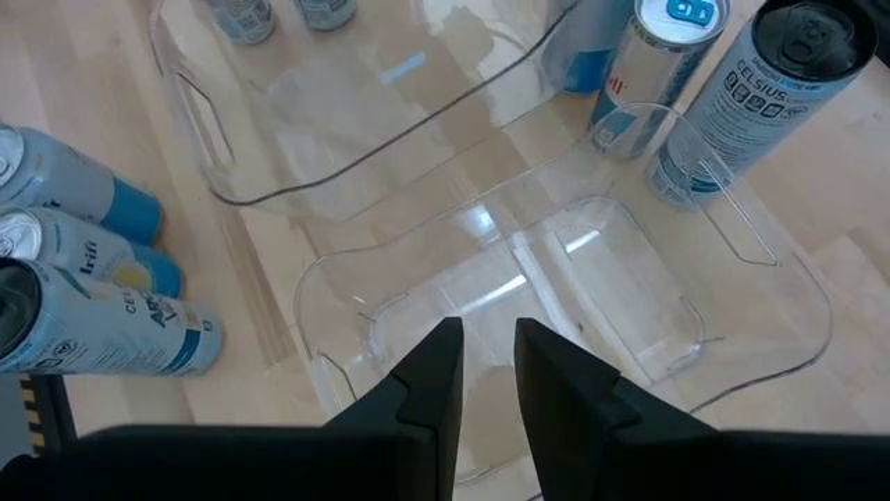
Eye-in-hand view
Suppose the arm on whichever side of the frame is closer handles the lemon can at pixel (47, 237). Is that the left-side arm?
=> yes
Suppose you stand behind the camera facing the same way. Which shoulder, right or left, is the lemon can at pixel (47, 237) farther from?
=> right
